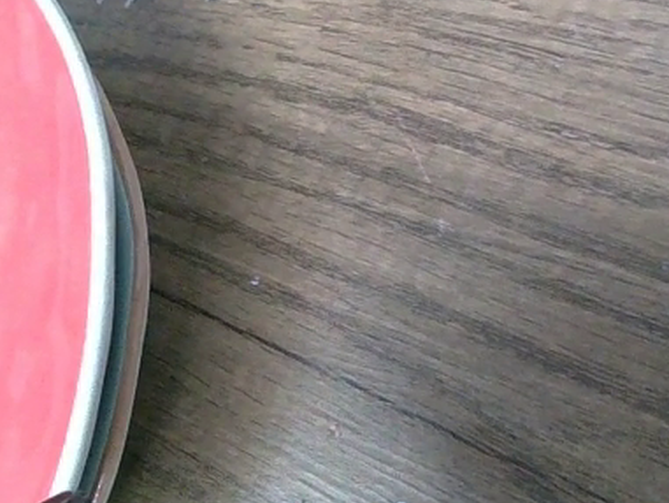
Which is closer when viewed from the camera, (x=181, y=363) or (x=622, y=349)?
(x=622, y=349)

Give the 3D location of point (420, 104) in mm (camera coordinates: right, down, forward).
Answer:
(20, -34, 160)

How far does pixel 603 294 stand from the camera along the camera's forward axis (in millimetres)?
133

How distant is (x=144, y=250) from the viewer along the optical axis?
0.15 meters

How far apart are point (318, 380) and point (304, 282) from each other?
0.076 feet

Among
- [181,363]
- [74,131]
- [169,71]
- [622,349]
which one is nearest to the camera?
[622,349]

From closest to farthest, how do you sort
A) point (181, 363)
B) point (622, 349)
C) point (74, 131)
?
point (622, 349), point (74, 131), point (181, 363)

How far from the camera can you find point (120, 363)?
0.14 meters

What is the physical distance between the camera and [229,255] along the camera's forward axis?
17.3cm

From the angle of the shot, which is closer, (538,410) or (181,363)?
(538,410)

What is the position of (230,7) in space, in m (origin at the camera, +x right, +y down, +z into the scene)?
(-0.027, -0.064, 0.190)

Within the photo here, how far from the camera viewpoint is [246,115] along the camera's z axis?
18.0 cm

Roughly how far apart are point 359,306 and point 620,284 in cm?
5.7

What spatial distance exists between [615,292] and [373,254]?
0.05 metres

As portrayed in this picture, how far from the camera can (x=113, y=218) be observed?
142 mm

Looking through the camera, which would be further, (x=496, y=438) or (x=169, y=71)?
(x=169, y=71)

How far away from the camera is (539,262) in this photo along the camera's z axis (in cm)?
14.0

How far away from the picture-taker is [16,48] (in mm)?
169

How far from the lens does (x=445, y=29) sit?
0.530 feet

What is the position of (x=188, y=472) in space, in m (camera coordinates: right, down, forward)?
(-0.034, 0.052, 0.165)

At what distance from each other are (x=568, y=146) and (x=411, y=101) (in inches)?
1.52

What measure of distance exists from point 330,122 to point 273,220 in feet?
0.09

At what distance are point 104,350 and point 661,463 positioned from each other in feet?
0.36
